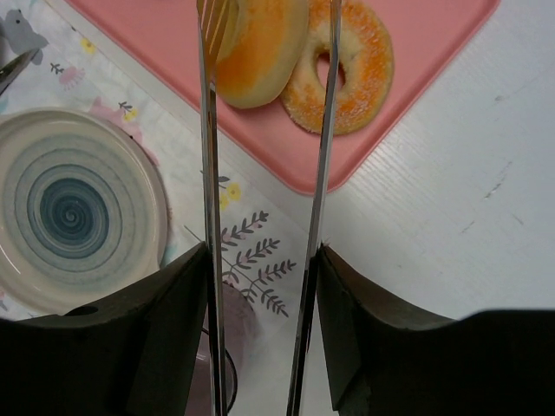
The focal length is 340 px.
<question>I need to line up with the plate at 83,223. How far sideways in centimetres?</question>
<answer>Left by 17 centimeters.</answer>
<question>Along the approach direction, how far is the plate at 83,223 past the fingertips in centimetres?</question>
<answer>About 10 centimeters.</answer>
